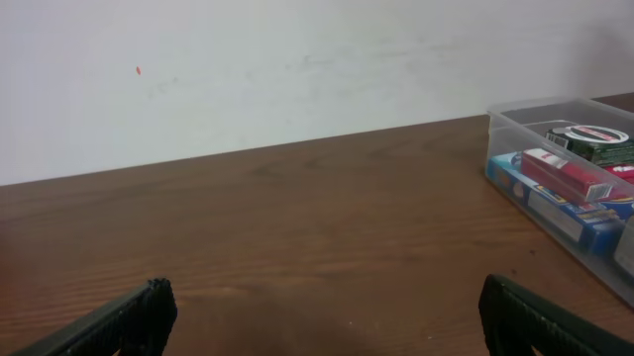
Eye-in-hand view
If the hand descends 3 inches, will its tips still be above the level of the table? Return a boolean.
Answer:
true
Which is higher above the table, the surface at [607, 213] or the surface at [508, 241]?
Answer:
the surface at [607, 213]
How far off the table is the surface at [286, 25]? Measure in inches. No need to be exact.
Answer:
8 inches
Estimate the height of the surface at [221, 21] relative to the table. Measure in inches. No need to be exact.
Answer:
9 inches
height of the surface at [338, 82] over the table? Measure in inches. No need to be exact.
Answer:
4 inches
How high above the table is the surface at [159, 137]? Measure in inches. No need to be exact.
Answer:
2 inches
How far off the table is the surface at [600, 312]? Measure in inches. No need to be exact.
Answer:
0 inches
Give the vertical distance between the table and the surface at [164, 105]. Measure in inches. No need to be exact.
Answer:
4 inches
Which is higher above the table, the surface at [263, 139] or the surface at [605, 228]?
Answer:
the surface at [605, 228]
